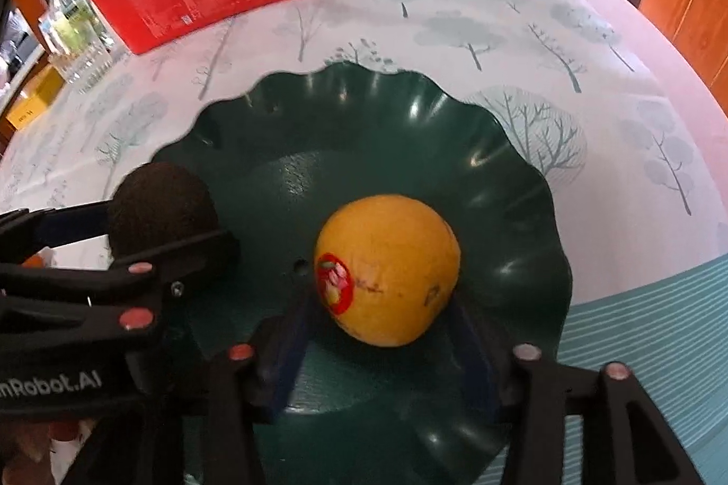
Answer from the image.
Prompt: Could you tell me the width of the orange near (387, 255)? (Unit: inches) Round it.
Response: 2 inches

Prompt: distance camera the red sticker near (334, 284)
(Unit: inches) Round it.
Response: 4 inches

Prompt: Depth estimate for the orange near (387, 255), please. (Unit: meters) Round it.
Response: 0.09 meters

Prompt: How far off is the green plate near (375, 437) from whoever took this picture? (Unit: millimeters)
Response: 107 millimeters

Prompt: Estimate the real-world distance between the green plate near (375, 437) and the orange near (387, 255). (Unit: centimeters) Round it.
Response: 8 centimeters

